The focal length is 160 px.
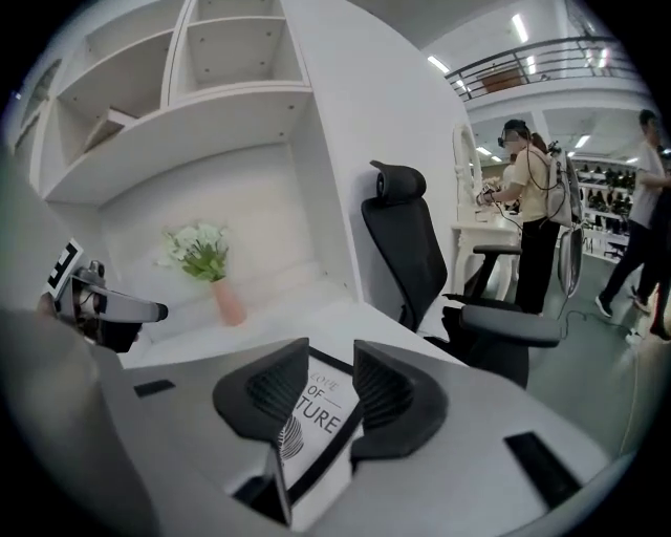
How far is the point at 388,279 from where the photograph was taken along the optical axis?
2.439ft

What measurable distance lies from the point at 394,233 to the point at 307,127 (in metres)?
0.412

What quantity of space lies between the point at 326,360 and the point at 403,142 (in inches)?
37.41

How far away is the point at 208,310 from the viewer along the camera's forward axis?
42.1 cm

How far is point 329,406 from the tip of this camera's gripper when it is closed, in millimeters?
147

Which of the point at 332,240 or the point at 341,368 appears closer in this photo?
the point at 341,368

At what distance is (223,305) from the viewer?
36.0cm

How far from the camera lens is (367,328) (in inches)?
11.90

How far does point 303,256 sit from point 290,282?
10.2 cm

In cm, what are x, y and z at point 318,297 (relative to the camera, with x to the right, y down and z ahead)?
(-4.8, 9.2, 45.3)

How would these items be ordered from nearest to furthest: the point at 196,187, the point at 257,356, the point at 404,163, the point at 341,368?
the point at 257,356
the point at 341,368
the point at 196,187
the point at 404,163

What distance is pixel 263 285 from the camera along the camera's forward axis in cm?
49.8

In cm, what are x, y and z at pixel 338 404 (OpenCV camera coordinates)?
(0.5, 18.3, 17.0)

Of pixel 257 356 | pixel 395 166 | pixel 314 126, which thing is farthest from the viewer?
pixel 395 166

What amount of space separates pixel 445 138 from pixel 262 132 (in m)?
1.219

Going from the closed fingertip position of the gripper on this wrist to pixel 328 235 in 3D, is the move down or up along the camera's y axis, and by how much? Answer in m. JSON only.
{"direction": "up", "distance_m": 0.134}

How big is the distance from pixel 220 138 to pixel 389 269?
60.9 centimetres

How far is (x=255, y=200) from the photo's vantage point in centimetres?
44.1

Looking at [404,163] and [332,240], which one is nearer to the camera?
[332,240]

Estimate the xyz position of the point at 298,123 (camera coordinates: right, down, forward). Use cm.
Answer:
(-9.7, -38.1, 33.3)

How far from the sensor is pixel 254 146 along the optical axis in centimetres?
39.6

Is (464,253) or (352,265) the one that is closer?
(352,265)

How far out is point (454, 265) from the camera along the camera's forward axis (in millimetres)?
1081

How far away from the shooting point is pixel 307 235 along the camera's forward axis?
54.4 centimetres

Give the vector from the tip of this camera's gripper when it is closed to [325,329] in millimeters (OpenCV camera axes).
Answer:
(-12, 85, 219)

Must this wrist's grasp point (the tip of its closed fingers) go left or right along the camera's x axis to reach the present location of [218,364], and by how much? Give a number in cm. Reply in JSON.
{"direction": "left", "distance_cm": 4.9}

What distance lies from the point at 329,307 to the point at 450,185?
3.892 feet
